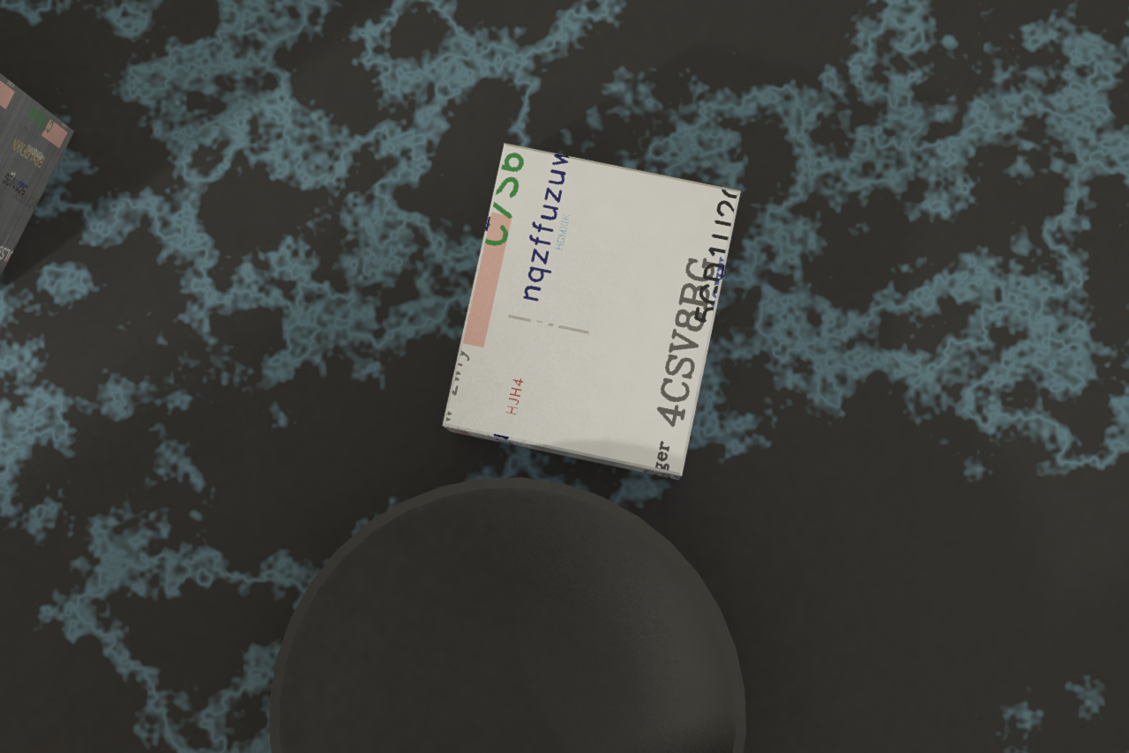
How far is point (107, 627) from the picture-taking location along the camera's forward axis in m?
0.569

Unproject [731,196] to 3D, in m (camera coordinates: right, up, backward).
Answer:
(0.050, 0.054, -0.548)

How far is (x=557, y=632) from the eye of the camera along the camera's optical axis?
0.560 metres

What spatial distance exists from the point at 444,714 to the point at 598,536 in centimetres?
7.4

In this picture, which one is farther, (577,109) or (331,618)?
(577,109)

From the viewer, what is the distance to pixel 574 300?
1.793 feet

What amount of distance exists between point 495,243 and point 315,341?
0.070m

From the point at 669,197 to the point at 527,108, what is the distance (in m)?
0.062

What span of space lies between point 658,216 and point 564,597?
0.120 m

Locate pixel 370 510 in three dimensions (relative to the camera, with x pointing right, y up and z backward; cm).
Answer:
(-6.1, -4.2, -57.0)

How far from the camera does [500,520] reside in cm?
55.1

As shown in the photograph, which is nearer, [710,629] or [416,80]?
[710,629]

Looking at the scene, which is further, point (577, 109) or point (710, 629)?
point (577, 109)

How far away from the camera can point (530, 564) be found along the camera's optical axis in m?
0.559

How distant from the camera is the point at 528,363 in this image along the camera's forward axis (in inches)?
21.46

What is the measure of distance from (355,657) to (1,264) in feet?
0.551

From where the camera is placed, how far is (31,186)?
571 millimetres

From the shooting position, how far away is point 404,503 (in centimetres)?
53.2

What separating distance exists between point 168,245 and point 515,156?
11.8 centimetres

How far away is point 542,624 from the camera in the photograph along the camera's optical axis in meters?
0.561

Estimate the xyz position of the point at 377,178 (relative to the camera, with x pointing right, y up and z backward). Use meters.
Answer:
(-0.060, 0.063, -0.580)
